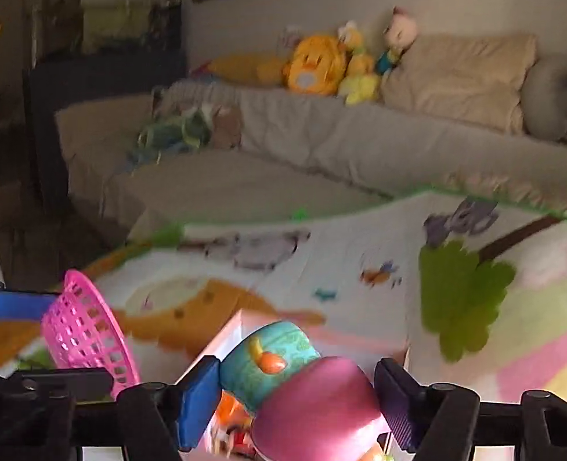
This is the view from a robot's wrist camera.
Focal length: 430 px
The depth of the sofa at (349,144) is 143 centimetres.
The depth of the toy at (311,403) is 11 centimetres.
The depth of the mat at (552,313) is 40 centimetres.
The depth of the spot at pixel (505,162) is 103 centimetres.
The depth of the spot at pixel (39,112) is 203 centimetres.
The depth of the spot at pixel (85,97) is 217 centimetres.
